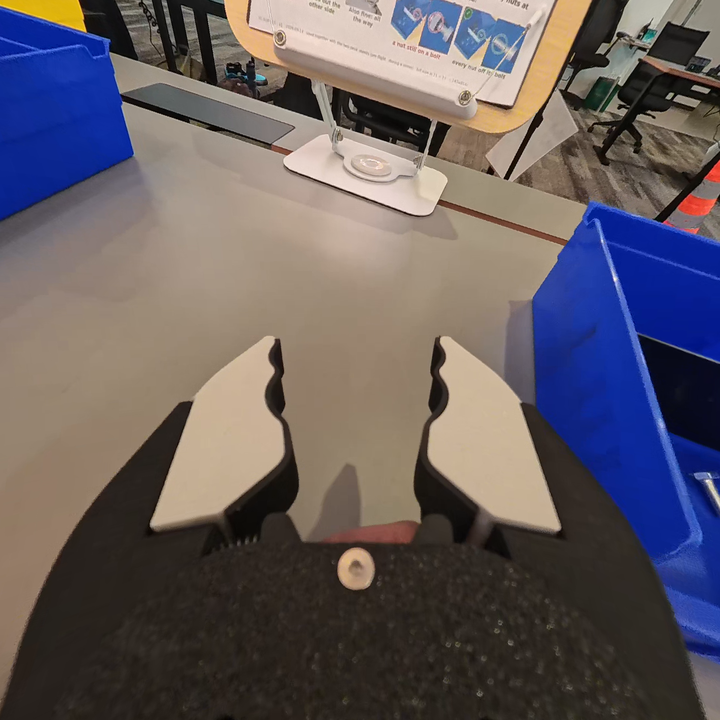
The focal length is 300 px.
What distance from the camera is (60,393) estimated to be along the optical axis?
19.4 centimetres

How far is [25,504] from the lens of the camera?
15.8 centimetres

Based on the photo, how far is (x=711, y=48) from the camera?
4.136m

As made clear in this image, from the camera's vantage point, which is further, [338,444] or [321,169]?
[321,169]

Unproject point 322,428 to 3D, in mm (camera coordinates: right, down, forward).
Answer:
(-26, 48, 211)

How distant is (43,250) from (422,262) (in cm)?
35.7

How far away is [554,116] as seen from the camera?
5.806ft

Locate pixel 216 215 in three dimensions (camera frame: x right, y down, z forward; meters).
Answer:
(-0.159, -0.160, 0.334)

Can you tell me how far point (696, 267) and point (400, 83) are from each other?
32.6 cm

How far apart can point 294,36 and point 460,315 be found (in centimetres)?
31.8

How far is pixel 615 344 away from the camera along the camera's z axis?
17.4 cm

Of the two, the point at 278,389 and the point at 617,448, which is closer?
the point at 278,389

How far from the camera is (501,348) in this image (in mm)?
289

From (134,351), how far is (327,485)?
0.170 metres

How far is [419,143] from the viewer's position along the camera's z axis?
5.012 feet

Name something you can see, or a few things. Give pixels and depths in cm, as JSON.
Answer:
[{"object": "bolt", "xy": [712, 490], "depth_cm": 22.1}, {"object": "black panel", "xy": [210, 113], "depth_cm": 49.3}, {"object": "white stand", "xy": [370, 171], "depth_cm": 44.0}, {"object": "grey table", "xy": [272, 272], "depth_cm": 29.5}, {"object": "blue bin", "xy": [58, 117], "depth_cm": 28.2}]

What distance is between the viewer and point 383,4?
28.9 cm

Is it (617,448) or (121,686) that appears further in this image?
(617,448)
